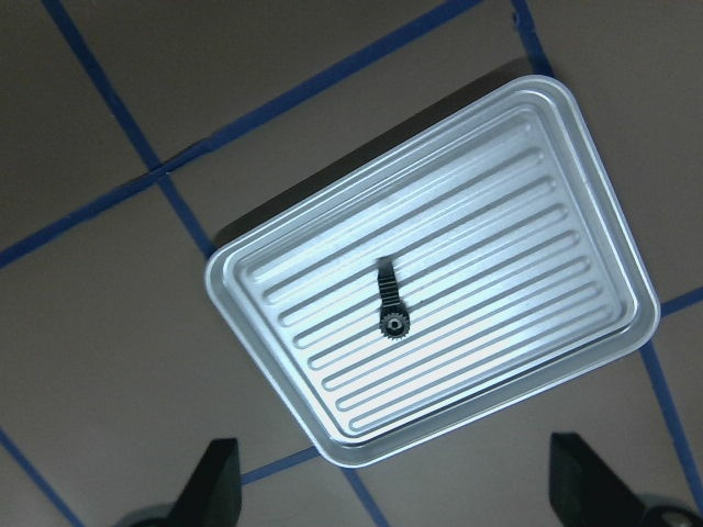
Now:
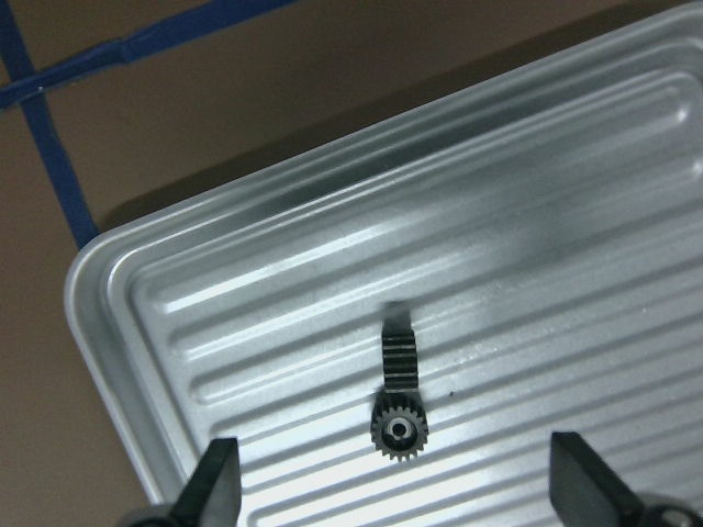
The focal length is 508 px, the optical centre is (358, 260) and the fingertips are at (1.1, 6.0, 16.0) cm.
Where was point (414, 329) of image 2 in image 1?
[395, 270]
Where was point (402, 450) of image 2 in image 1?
[397, 335]
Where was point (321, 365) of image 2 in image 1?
[347, 297]
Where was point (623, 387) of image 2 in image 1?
[517, 283]
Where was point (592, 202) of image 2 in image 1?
[483, 187]
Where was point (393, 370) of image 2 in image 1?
[385, 295]
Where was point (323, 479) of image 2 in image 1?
[358, 356]
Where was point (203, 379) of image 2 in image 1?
[285, 314]
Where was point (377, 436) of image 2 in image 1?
[383, 330]
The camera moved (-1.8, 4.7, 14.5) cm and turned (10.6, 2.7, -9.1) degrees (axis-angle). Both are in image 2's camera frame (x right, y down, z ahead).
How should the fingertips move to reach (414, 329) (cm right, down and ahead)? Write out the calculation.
Match in image 1: (395, 270)
Lens distortion: small
Corrected for the turn = (395, 270) rotated by (-10.6, -2.7, 9.1) degrees = (362, 369)
Parallax in x = 362 − 414 = -52 px
Pixels from centre = 362 − 358 = 4 px
Depth = (focal length × move right − pixels from centre × move ahead) / parallax = (508 × (-1.8) − 4 × 14.5) / (-52) = (-914.4 − 58) / (-52) = -972.4 / (-52) = 18.7 cm
Right of the camera = (x − centre x) × depth / focal length = (414 − 358) × 18.7 / 508 = 2.1 cm
Down from the camera = (y − centre y) × depth / focal length = (329 − 260) × 18.7 / 508 = 2.5 cm
Offset = (right, down, depth) − fingertips = (2.1, 2.5, 18.7) − (1.1, 6.0, 16.0) = (1.0, -3.5, 2.7) cm
Between the fingers? no
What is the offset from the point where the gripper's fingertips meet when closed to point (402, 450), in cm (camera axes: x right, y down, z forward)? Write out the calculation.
Match in image 1: (397, 335)
Lens distortion: small
Corrected for the turn = (397, 335) rotated by (-10.6, -2.7, 9.1) degrees = (354, 438)
Parallax in x = 354 − 402 = -48 px
Pixels from centre = 354 − 358 = -4 px
Depth = (focal length × move right − pixels from centre × move ahead) / parallax = (508 × (-1.8) − (-4) × 14.5) / (-48) = (-914.4 − (-58)) / (-48) = -856.4 / (-48) = 17.8 cm
Right of the camera = (x − centre x) × depth / focal length = (402 − 358) × 17.8 / 508 = 1.5 cm
Down from the camera = (y − centre y) × depth / focal length = (450 − 260) × 17.8 / 508 = 6.7 cm
Offset = (right, down, depth) − fingertips = (1.5, 6.7, 17.8) − (1.1, 6.0, 16.0) = (0.4, 0.7, 1.8) cm
Between the fingers? no
